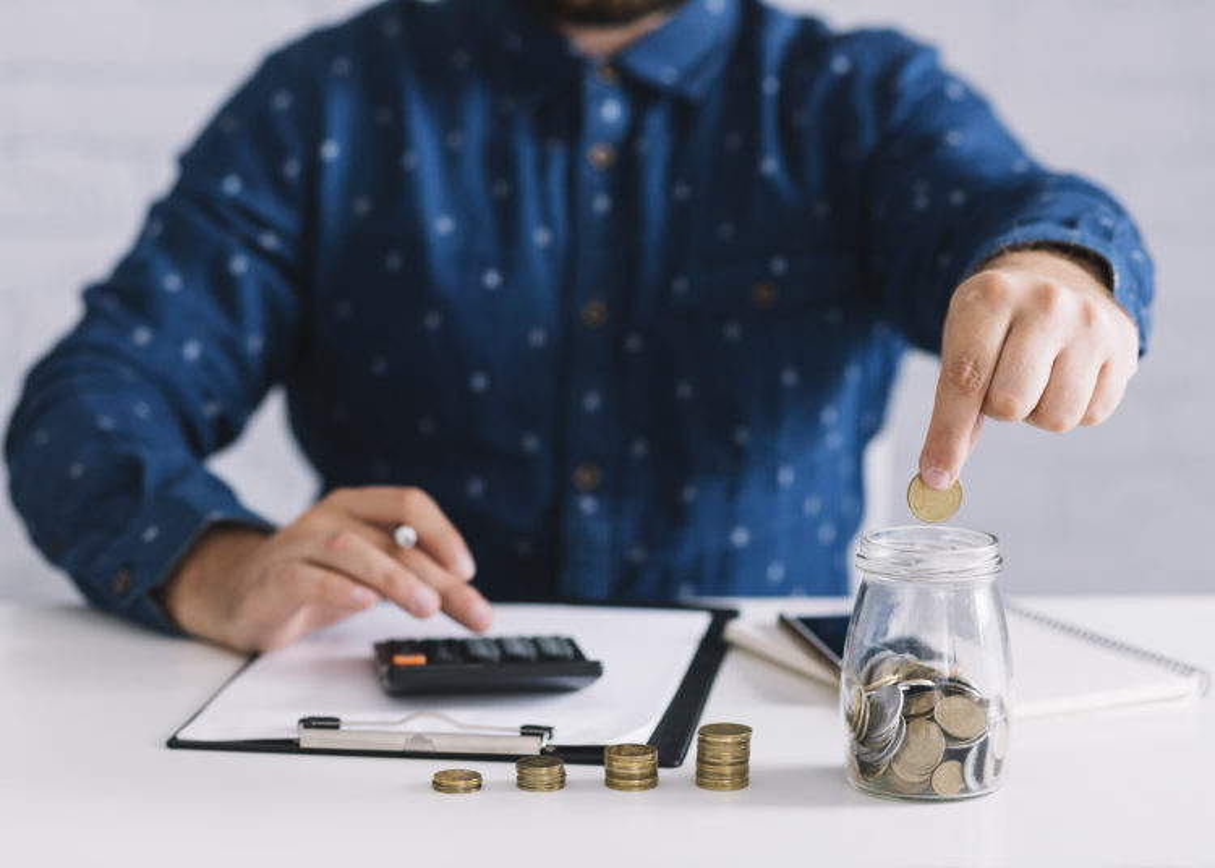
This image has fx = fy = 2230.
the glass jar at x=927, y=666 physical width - 6.5cm
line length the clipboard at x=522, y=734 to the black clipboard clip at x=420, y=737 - 4.4cm
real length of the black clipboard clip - 10.9cm
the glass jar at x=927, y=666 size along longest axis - 11.0cm
